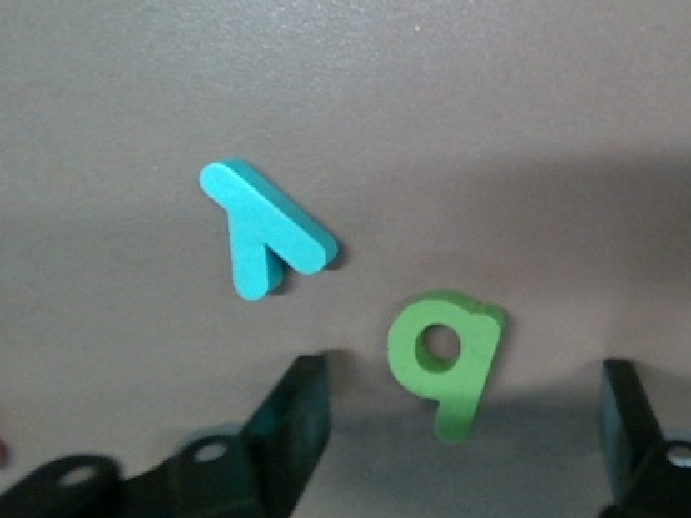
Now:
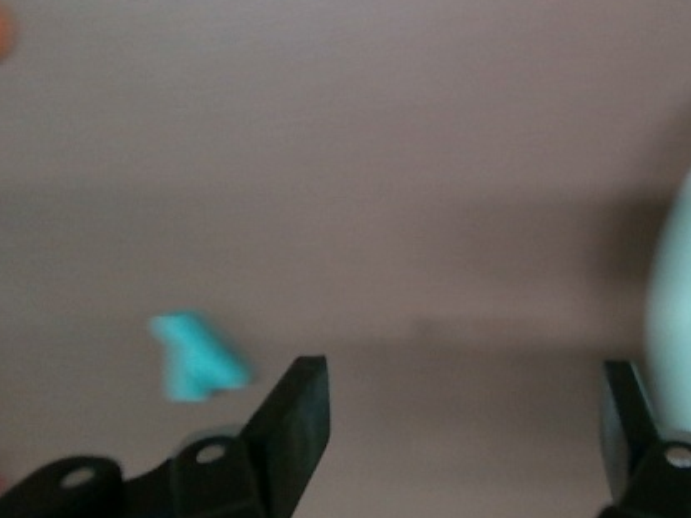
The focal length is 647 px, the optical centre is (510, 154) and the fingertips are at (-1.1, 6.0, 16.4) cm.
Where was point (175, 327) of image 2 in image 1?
[234, 183]
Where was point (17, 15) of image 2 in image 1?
out of view
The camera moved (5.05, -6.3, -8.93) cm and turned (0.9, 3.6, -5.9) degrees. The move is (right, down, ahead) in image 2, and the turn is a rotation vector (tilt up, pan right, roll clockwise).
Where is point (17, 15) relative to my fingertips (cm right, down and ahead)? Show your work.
In image 1: out of view, so can't triangulate
Depth by eye ~ 23.1 cm
Right of the camera ~ -17.9 cm
Down from the camera ~ -5.0 cm
From the fingertips = (right, down, depth) - fingertips = (-17.9, -5.0, 23.1) - (-1.1, 6.0, 16.4) = (-16.8, -11.0, 6.7) cm
If I closed now, would that point be between the fingertips? no
